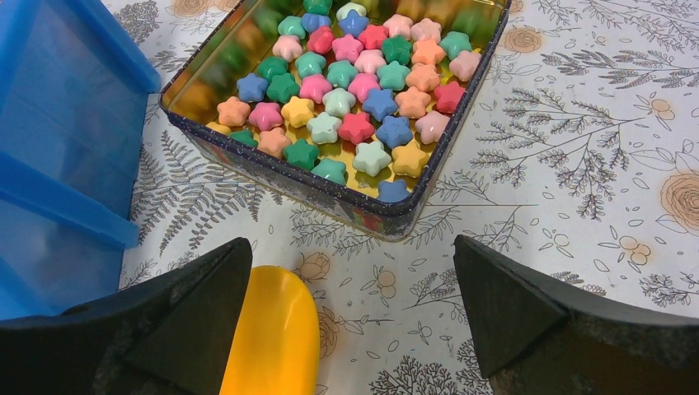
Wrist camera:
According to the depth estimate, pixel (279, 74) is 26.9 centimeters from the camera.
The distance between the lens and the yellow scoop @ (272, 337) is 16.2 centimeters.
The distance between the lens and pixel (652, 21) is 27.0 centimeters.
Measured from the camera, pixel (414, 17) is 28.0 centimeters away.
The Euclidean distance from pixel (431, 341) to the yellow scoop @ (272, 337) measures 8.8 centimeters.
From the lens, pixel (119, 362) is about 6.7 centimeters away.
